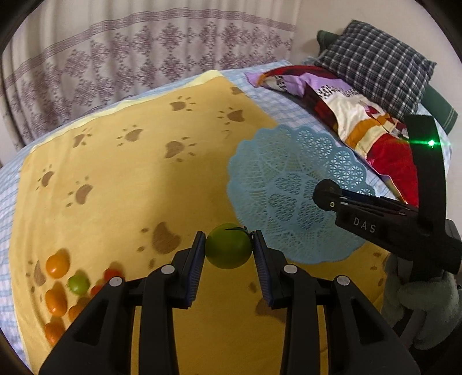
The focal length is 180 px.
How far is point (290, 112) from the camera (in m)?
0.41
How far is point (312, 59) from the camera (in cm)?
59.0
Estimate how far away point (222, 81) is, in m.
0.43
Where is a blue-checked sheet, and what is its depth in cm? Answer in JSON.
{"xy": [279, 107], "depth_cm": 42.8}
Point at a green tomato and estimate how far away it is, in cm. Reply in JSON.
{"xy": [228, 249], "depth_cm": 10.6}
